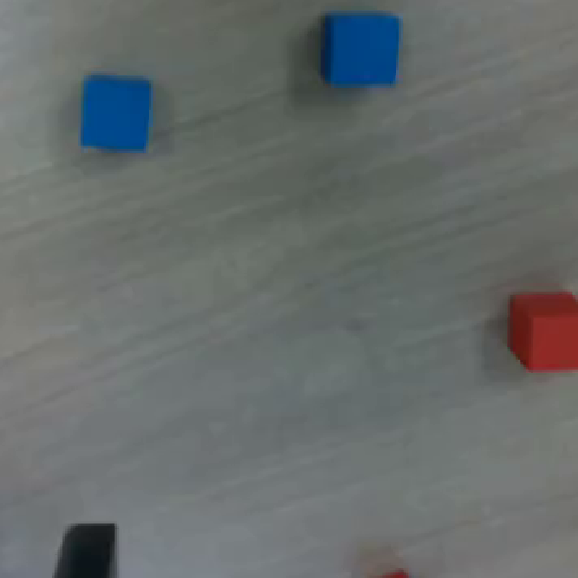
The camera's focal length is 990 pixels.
Should a centred tool travel away from or towards the left side of the frame to grab the small red cube at (549, 325)?
=> away from
If this photo were flipped vertically, top to bottom, would the blue cube at (117, 103) be on the right or left side of the small red cube at (549, 325)?
=> left
